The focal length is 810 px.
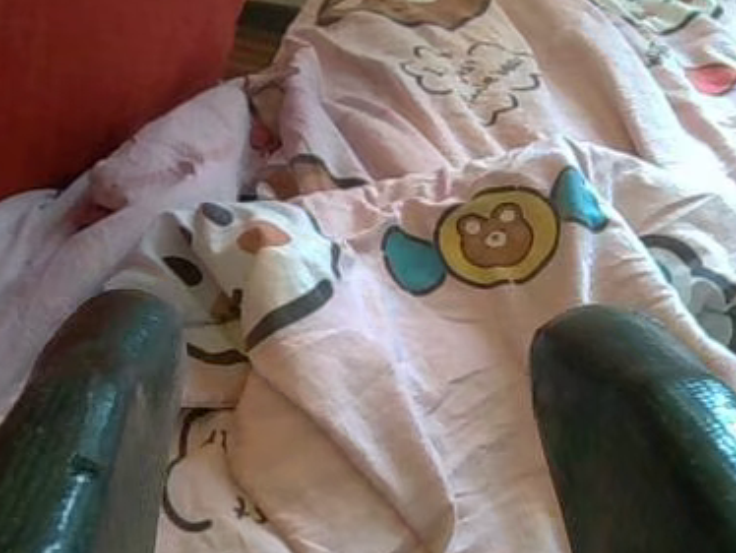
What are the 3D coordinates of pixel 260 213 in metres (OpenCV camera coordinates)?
(-0.061, -0.035, 0.450)

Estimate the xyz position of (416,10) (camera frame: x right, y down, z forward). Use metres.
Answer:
(0.051, -0.291, 0.890)

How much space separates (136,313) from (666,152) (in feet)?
2.28

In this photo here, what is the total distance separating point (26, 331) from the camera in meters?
0.41

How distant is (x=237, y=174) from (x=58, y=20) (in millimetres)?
171

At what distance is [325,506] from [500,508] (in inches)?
3.81

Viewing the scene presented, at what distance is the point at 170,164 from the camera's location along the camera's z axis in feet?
1.71

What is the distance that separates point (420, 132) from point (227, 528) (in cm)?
42.7

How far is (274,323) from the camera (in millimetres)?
402

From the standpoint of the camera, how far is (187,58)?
2.067 feet

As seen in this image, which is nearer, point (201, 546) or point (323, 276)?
point (201, 546)

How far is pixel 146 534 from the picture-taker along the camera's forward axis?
0.08 meters

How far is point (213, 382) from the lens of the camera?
42.3cm

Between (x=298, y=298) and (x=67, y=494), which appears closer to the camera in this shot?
(x=67, y=494)

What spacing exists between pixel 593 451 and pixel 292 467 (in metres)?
0.32

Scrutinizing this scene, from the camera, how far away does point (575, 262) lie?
46.2 centimetres

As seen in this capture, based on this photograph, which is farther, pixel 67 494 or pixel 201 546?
pixel 201 546

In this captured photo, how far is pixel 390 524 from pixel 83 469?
0.34 metres

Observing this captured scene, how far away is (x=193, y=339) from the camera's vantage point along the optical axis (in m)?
0.44

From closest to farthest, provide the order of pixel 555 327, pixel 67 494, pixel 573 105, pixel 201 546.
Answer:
1. pixel 67 494
2. pixel 555 327
3. pixel 201 546
4. pixel 573 105

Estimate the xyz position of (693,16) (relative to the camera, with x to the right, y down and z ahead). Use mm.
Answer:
(374, -300, 960)

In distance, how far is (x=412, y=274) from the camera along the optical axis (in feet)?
1.68

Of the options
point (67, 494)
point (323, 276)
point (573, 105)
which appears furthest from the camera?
point (573, 105)
